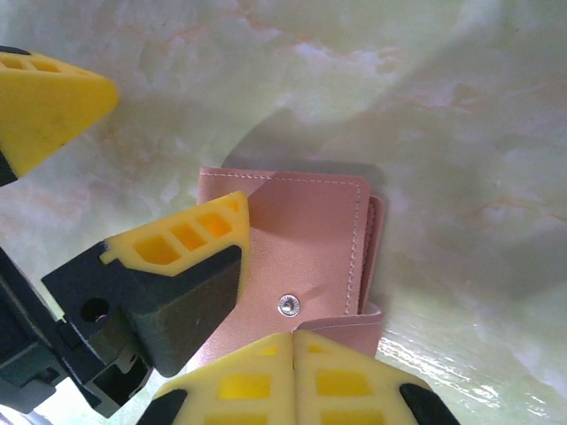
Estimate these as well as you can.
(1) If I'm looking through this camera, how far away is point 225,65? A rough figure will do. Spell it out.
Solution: fifteen centimetres
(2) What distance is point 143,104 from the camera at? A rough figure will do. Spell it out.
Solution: seventeen centimetres
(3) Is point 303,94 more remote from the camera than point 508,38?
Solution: yes
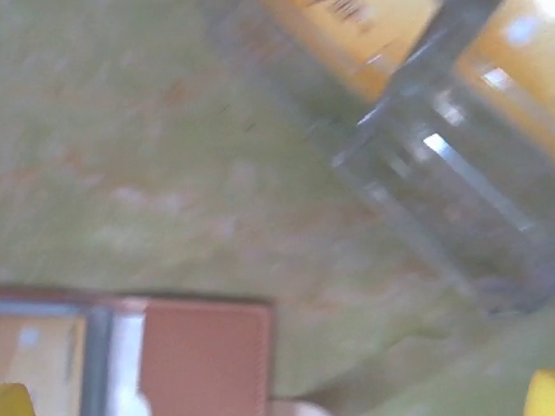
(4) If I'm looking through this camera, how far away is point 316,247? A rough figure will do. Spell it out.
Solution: twenty-three centimetres
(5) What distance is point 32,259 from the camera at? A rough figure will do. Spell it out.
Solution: twenty-four centimetres
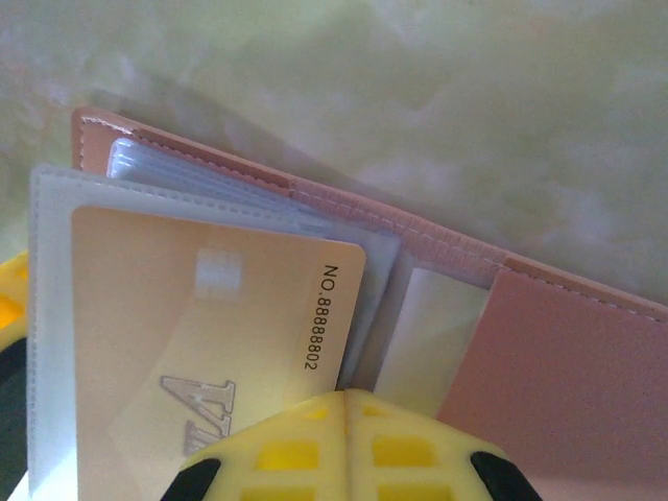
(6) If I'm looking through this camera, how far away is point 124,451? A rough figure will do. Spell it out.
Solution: nine centimetres
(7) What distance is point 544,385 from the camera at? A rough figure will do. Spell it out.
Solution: eight centimetres
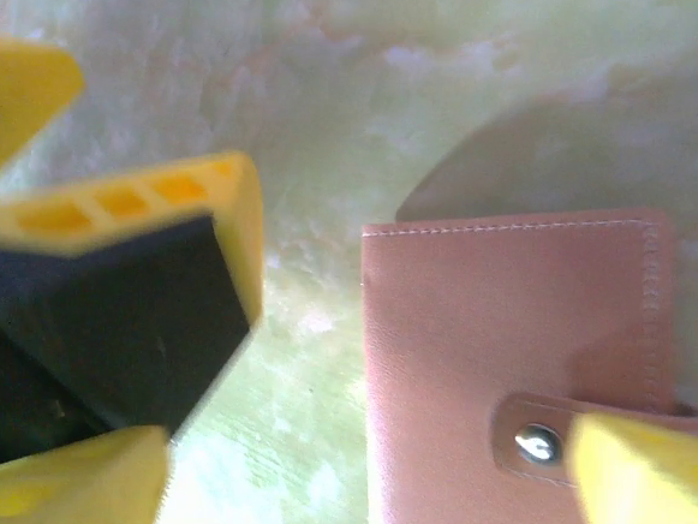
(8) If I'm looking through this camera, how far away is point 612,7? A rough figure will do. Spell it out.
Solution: eleven centimetres
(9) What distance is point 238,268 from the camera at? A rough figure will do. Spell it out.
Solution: ten centimetres
